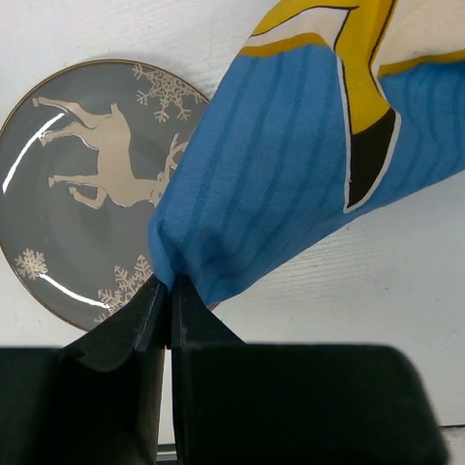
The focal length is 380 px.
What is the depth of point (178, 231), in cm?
13.8
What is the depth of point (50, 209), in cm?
31.0
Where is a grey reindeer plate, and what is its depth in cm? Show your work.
Position in the image: (89, 147)
Endpoints: (42, 303), (122, 61)
Apparent size = √((122 - 42)² + (303 - 61)²) = 255 px
True size ≈ 20.2 cm
Distance from the camera = focal length × true size / apparent size = 380 × 20.2 / 255 = 30.1 cm
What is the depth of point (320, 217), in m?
0.162
